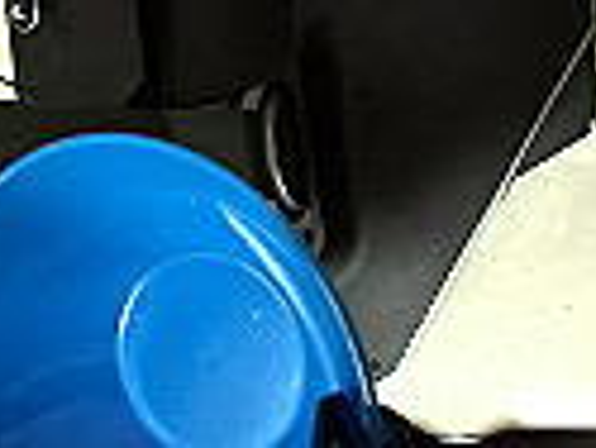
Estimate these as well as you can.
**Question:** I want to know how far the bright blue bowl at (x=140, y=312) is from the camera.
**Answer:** 0.194 m or so.

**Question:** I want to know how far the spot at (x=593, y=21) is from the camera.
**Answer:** 0.324 m or so.

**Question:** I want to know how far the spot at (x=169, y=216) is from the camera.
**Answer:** 0.165 m or so.

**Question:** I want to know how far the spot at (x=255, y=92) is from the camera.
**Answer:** 0.354 m or so.

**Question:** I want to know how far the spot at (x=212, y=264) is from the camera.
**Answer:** 0.175 m or so.

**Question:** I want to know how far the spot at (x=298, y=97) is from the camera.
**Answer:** 0.369 m or so.

